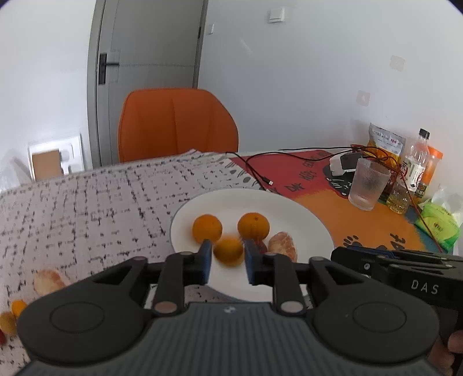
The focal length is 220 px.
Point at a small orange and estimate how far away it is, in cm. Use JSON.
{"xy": [229, 251], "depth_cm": 14.4}
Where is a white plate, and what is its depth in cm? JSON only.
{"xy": [285, 214], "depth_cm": 32.4}
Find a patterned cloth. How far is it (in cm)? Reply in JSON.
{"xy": [79, 225], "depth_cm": 26.5}
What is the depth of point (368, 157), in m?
0.516
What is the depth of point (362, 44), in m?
0.550
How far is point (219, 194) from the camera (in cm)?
32.9
